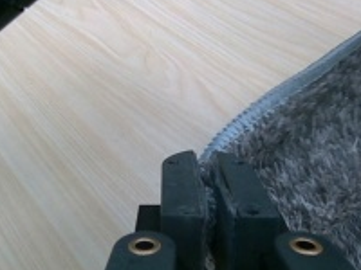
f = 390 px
[INFO] the table @ (58, 105) depth: 0.284 meters.
[INFO] depth reading for the spot at pixel (235, 180): 0.090 meters.
[INFO] distance from camera to the spot at pixel (94, 99): 0.290 meters.
[INFO] the spot at pixel (226, 22)-the spot at pixel (129, 204) closer to camera: The spot at pixel (129, 204).
[INFO] point-to-point distance the spot at pixel (259, 83)–the table @ (58, 105): 0.153 meters.
